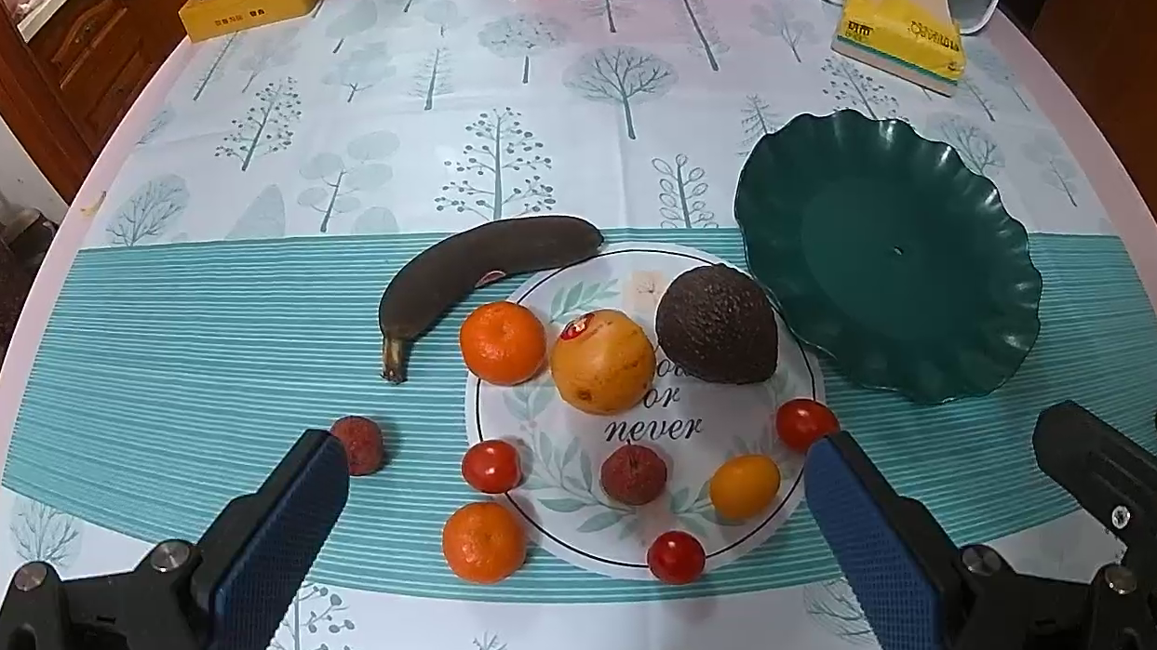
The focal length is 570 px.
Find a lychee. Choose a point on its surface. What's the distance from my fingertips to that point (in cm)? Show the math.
Where the fingertips would meet: pixel (569, 426), depth ~ 13.1 cm
Lychee: pixel (635, 474), depth ~ 25.9 cm
Ahead = object depth - fingertip depth = 25.9 - 13.1 = 12.8 cm
Right of the fingertips ~ 3.1 cm
Down from the fingertips ~ 5.9 cm
Distance = sqrt(ahead**2 + right**2 + down**2) = sqrt(12.8**2 + 3.1**2 + 5.9**2) = 14.4 cm
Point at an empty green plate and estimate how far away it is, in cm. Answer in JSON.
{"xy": [892, 250], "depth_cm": 35.1}
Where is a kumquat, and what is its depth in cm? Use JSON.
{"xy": [746, 488], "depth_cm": 25.1}
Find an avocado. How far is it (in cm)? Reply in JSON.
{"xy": [718, 324], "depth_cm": 27.9}
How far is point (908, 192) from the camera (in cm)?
38.0
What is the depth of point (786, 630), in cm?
23.1
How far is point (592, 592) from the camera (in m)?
0.250
